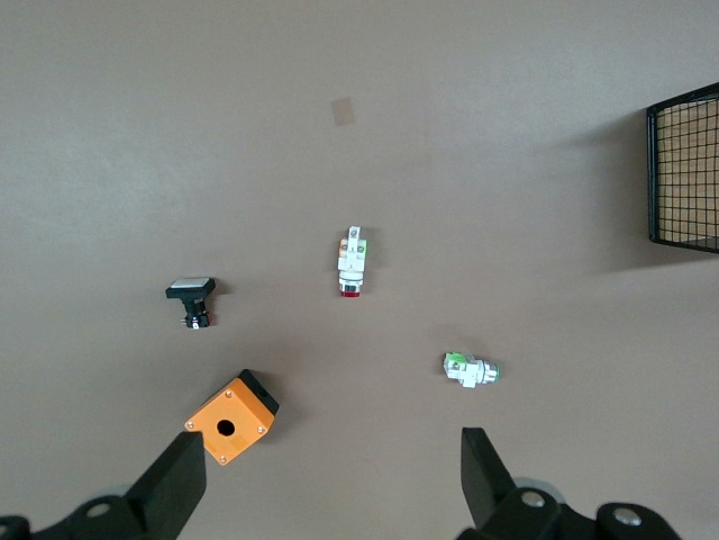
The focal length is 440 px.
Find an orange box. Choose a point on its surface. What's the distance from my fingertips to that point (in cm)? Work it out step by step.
Where the fingertips would meet: at (335, 439), depth ≈ 16.4 cm
Orange box: at (236, 419), depth ≈ 51.8 cm
Forward = object depth - fingertip depth = 51.8 - 16.4 = 35.4 cm
Right of the fingertips ≈ -14.1 cm
Down from the fingertips ≈ 11.0 cm
Straight-line distance = √(forward² + right² + down²) = √(35.4² + (-14.1)² + 11.0²) = 39.7 cm
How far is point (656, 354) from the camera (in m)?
0.54
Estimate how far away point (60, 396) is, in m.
0.59
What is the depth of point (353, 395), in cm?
57.1
